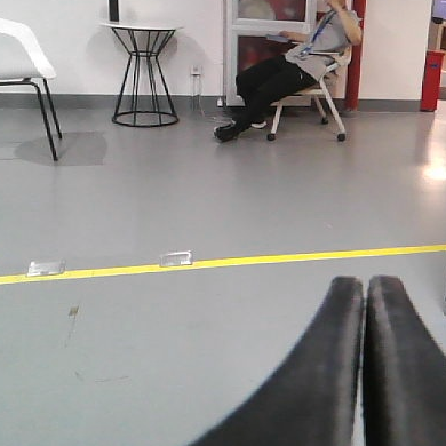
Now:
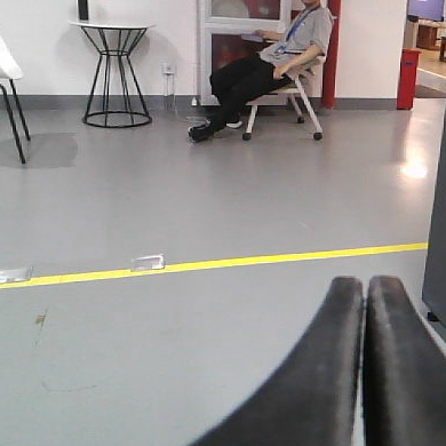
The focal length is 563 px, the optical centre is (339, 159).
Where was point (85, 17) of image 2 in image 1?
[115, 19]
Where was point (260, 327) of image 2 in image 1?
[285, 324]
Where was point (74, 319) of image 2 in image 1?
[106, 312]
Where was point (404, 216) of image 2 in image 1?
[427, 217]
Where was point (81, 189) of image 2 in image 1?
[111, 186]
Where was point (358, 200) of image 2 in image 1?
[382, 201]
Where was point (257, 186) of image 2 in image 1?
[282, 186]
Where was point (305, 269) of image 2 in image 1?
[330, 268]
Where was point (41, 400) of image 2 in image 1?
[75, 390]
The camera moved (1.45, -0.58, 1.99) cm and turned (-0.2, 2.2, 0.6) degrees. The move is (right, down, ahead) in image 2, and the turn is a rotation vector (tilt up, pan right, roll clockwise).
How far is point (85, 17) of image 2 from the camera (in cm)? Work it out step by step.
Same point in image 1: (115, 19)
Lens distortion: small
Corrected for the turn = (115, 19) rotated by (0.2, -2.2, -0.6) degrees = (88, 17)
Disparity in x = 88 - 85 = 3 px, too small to triangulate
Depth ≈ 395.1 cm
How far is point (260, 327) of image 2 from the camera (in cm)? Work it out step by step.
Same point in image 1: (285, 324)
Lens distortion: small
Corrected for the turn = (285, 324) rotated by (0.2, -2.2, -0.6) degrees = (265, 323)
Disparity in x = 265 - 260 = 5 px, too small to triangulate
Depth ≈ 177.2 cm
